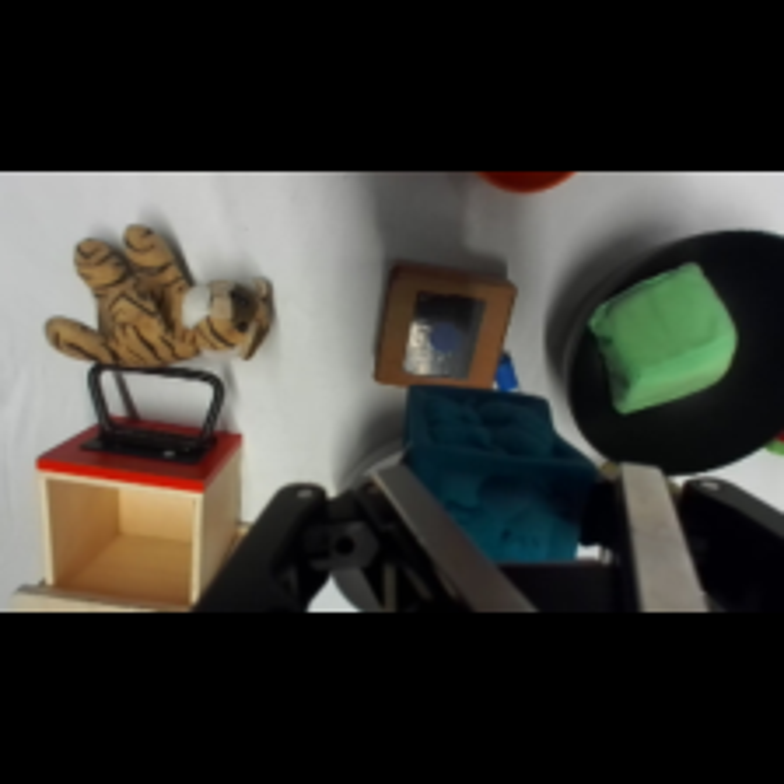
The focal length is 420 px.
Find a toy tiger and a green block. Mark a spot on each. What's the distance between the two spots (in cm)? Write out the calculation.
Toy tiger: at (159, 306), depth ≈ 30.3 cm
Green block: at (663, 337), depth ≈ 30.1 cm
Offset across the image ≈ 36.0 cm
Depth offset = 30.3 − 30.1 = 0.2 cm
Total distance = √(offset across the image² + depth offset²) = √(36.0² + 0.2²) = 36.0 cm
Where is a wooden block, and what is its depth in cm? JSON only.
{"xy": [442, 327], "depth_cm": 30.2}
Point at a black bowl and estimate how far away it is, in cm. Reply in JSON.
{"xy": [586, 376], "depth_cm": 34.1}
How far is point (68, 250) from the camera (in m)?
0.32
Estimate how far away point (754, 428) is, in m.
0.31
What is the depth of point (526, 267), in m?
0.32
